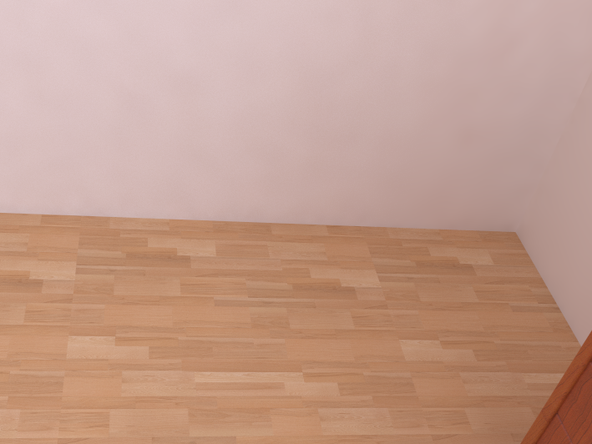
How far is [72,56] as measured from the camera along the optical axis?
1749mm

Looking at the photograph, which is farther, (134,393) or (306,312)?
(306,312)

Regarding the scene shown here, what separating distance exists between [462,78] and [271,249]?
0.68 meters

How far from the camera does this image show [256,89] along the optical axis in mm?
1882

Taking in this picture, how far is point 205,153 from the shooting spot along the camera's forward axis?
1.98 meters

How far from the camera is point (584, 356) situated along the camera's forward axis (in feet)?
4.18

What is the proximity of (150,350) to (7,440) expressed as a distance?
380 millimetres

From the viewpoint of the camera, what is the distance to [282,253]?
2.06 meters

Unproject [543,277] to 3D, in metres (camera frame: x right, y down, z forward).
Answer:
(0.71, 0.16, 2.17)

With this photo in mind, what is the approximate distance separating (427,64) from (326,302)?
2.16 ft

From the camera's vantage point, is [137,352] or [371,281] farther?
[371,281]

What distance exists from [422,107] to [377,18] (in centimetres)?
29

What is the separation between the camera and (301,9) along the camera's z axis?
5.80 feet

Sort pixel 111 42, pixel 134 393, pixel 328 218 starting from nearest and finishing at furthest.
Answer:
pixel 134 393 < pixel 111 42 < pixel 328 218

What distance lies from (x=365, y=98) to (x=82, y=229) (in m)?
0.84

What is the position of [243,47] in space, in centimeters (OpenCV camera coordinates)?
(-13, -42, 180)

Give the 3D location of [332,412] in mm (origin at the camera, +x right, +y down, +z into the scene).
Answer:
(83, 430, 1659)

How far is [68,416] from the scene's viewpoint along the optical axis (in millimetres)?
1526

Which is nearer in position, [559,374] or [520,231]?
[559,374]

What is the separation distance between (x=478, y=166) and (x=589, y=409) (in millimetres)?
1006

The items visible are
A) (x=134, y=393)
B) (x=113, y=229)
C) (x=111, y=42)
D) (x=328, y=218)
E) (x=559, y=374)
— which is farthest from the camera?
(x=328, y=218)

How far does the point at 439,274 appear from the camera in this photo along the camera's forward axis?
211 centimetres

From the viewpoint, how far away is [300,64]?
6.10 ft
